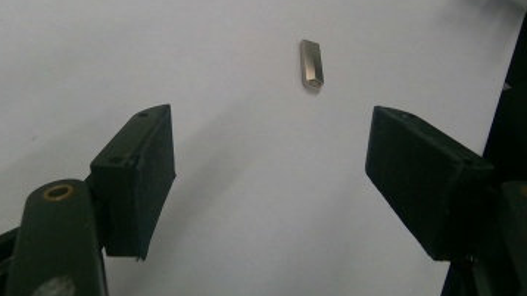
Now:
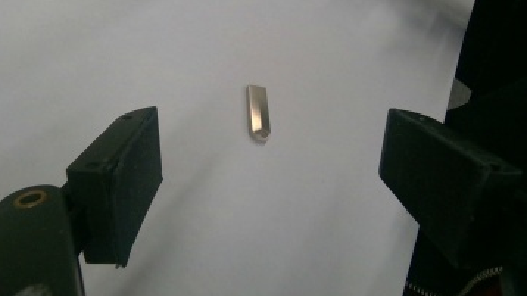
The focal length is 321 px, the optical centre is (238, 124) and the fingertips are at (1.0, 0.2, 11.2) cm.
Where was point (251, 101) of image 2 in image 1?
[304, 54]
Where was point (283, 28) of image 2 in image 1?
out of view
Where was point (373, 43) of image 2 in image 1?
[425, 14]
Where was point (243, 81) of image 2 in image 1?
[297, 36]
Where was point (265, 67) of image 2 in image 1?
[318, 25]
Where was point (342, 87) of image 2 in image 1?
[392, 52]
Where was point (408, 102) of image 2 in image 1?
[457, 75]
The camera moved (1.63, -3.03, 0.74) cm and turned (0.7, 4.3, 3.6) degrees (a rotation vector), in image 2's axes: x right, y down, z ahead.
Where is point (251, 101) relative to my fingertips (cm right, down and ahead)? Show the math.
In image 1: (304, 54)
Lens distortion: small
Without the rotation = (304, 54) rotated by (-0.7, -4.3, -3.6) degrees = (275, 56)
Shift in y = 56 - 101 = -45 px
Pixels from centre = 56 - 124 = -68 px
Depth = (focal length * move down - pixels from centre * move ahead) / shift = (321 * (-3.03) - (-68) * 0.74) / (-45) = (-972.63 - (-50.32)) / (-45) = -922.31 / (-45) = 20.5 cm
Right of the camera = (x - centre x) * depth / focal length = (251 - 238) * 20.5 / 321 = 0.8 cm
Down from the camera = (y - centre y) * depth / focal length = (101 - 124) * 20.5 / 321 = -1.5 cm
From the fingertips = (right, down, depth) - fingertips = (0.8, -1.5, 20.5) - (1.0, 0.2, 11.2) = (-0.2, -1.7, 9.3) cm
Between the fingers? no
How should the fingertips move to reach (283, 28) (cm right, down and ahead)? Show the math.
In image 1: out of view, so can't triangulate
Estimated depth ≈ 25.2 cm
Right of the camera = (x - centre x) * depth / focal length = (283 - 238) * 25.2 / 321 = 3.5 cm
Down from the camera = (y - centre y) * depth / focal length = (28 - 124) * 25.2 / 321 = -7.5 cm
From the fingertips = (right, down, depth) - fingertips = (3.5, -7.5, 25.2) - (1.0, 0.2, 11.2) = (2.5, -7.7, 14.0) cm
Between the fingers? no
